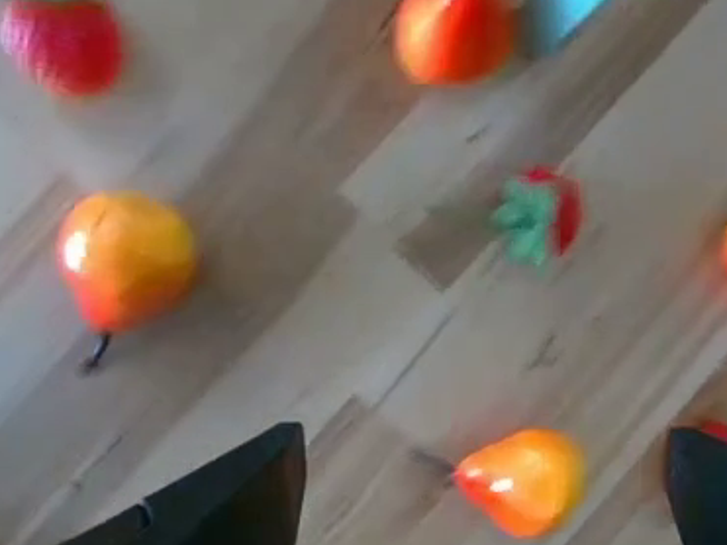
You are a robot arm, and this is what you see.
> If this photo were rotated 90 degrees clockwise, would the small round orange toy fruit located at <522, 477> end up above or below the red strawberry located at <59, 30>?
below
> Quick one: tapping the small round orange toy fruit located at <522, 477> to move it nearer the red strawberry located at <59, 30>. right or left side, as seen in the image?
right
